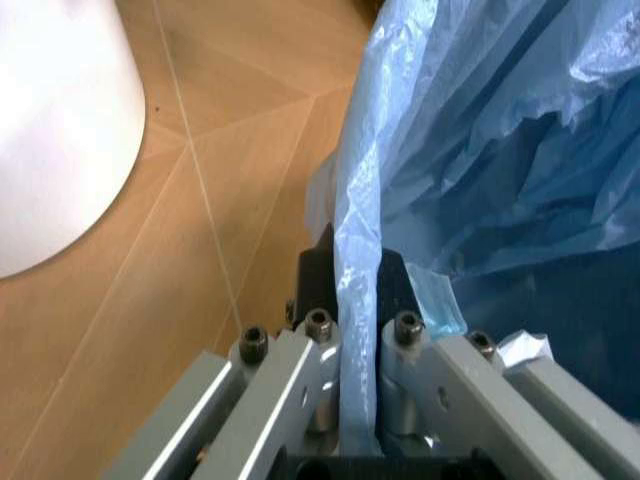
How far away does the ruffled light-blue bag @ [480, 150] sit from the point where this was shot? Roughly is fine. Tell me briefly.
The ruffled light-blue bag @ [480, 150] appears at a camera distance of 19 cm.
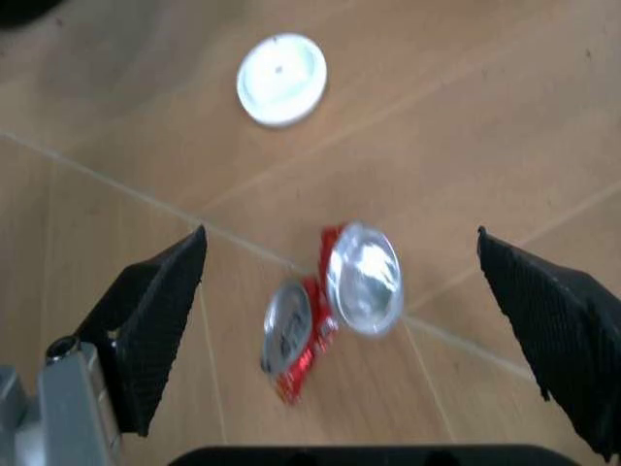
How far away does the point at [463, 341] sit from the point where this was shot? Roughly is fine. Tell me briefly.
The point at [463, 341] appears at a camera distance of 20 cm.
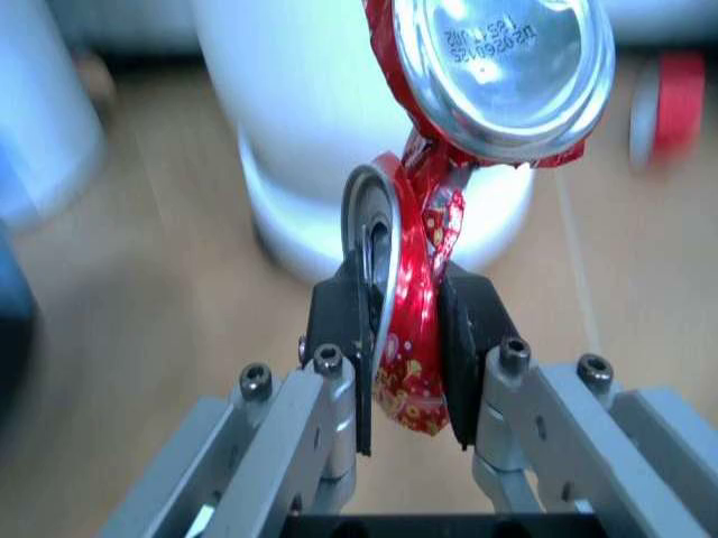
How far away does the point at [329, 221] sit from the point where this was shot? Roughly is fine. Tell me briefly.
The point at [329, 221] appears at a camera distance of 36 cm.
